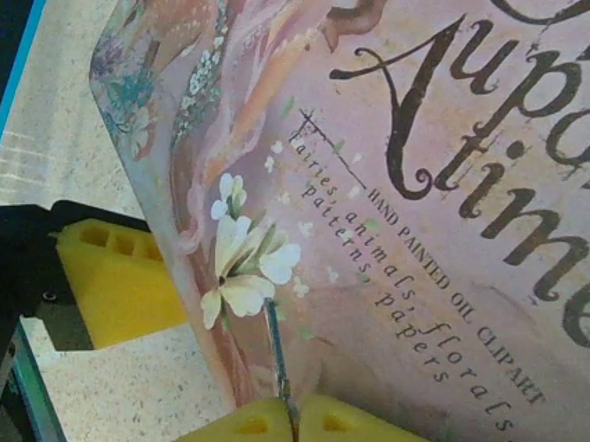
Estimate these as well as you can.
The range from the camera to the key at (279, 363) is 11.1 centimetres.
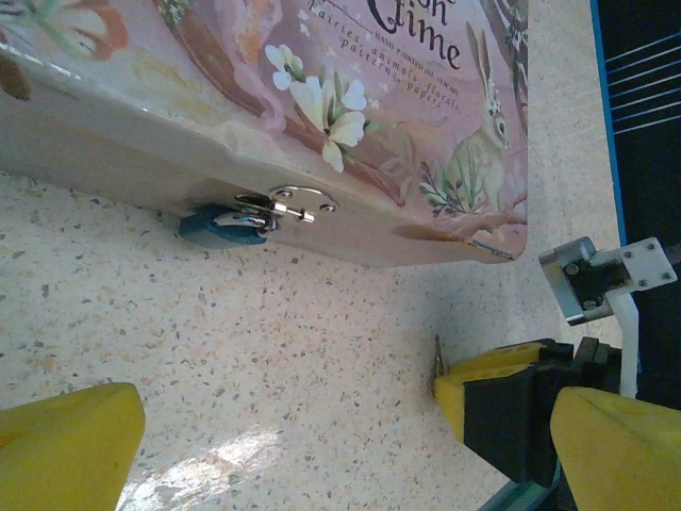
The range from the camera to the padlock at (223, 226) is 14.1 centimetres.
